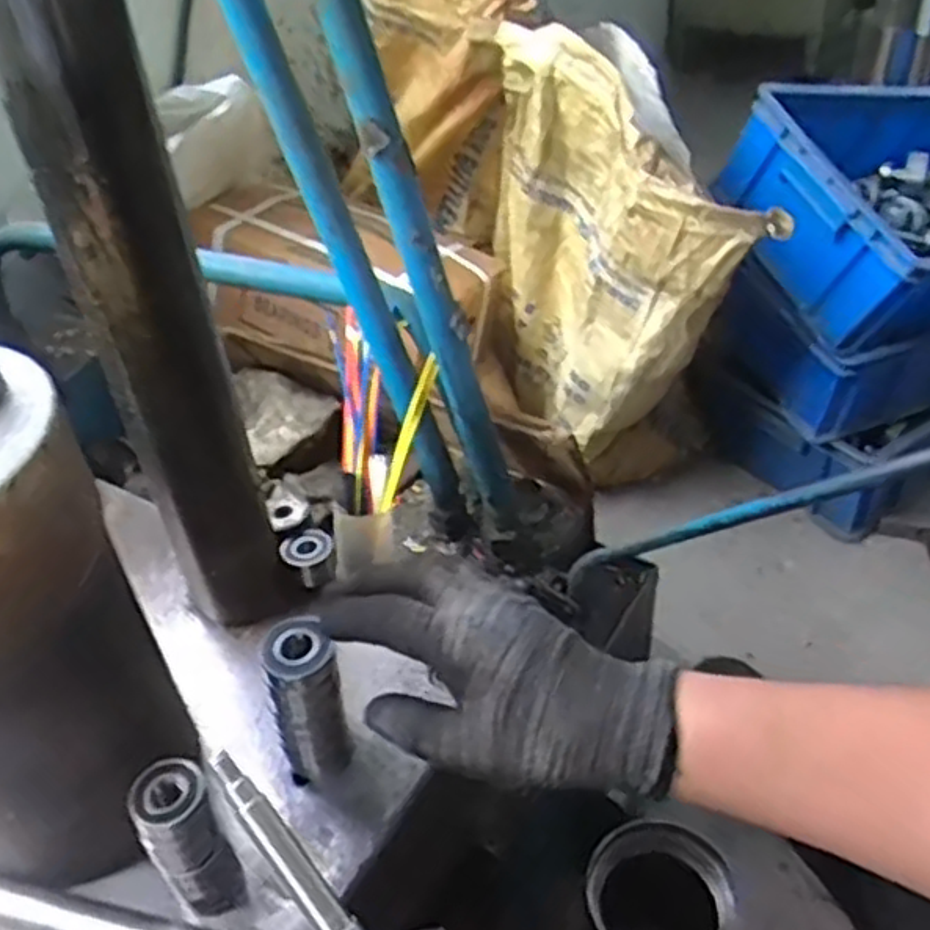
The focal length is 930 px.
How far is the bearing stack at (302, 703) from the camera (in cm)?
51.0
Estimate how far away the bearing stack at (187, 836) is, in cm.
45.6
